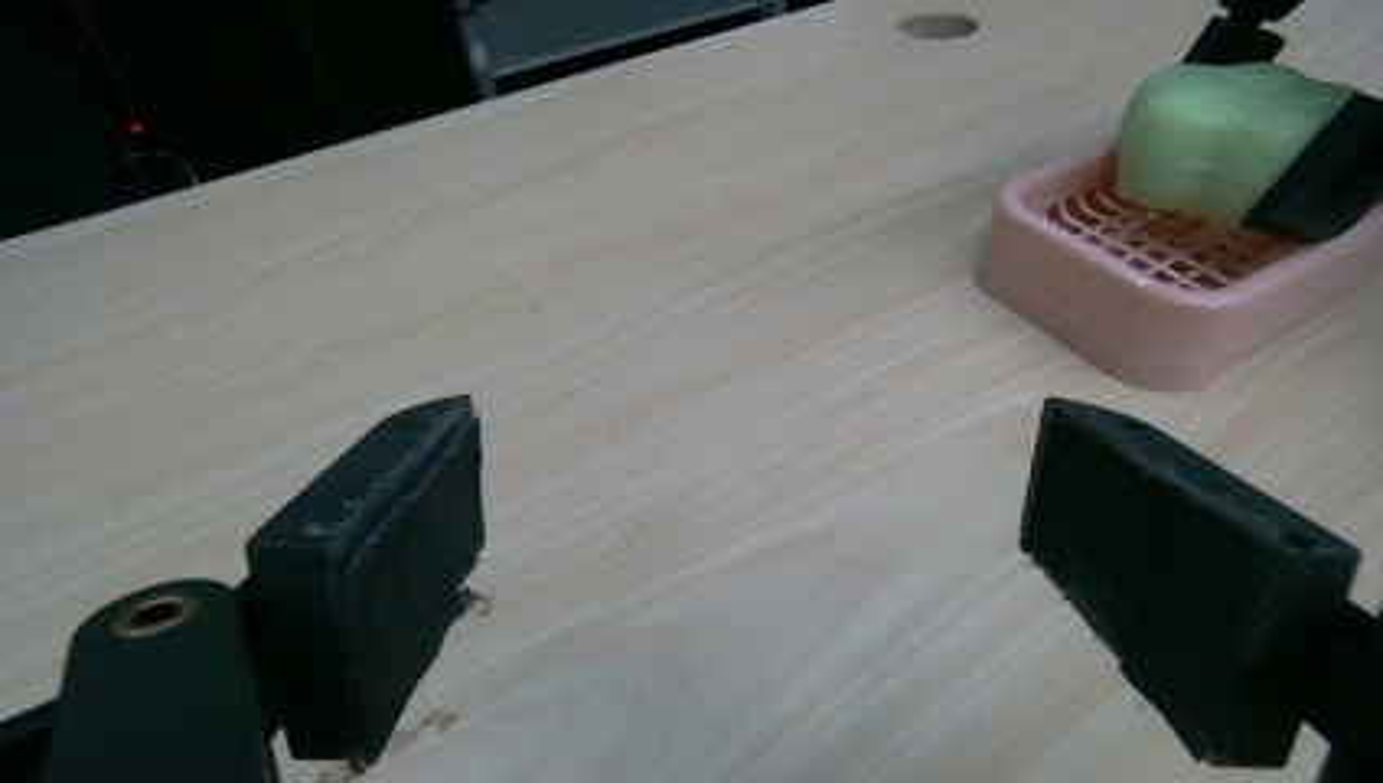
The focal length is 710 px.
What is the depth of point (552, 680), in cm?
17.0
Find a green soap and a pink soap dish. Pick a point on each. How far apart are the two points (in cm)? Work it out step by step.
Green soap: pixel (1221, 122), depth ≈ 20.8 cm
Pink soap dish: pixel (1166, 291), depth ≈ 20.1 cm
Offset across the image ≈ 5.6 cm
Depth offset = 20.8 − 20.1 = 0.7 cm
Distance = √(offset across the image² + depth offset²) = √(5.6² + 0.7²) = 5.6 cm
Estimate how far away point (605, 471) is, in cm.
21.4
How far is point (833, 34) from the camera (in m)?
0.437
